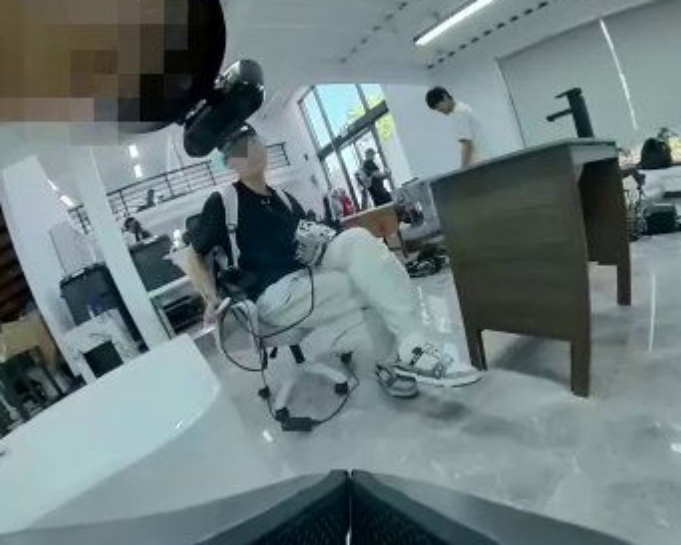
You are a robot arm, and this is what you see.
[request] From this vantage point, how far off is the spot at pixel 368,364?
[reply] ~1.5m
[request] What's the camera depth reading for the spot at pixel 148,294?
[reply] ~2.7m
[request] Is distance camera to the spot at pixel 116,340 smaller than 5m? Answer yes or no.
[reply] yes
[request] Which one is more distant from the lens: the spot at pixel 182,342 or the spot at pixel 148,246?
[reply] the spot at pixel 148,246
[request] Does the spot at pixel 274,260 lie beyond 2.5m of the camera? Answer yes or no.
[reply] no
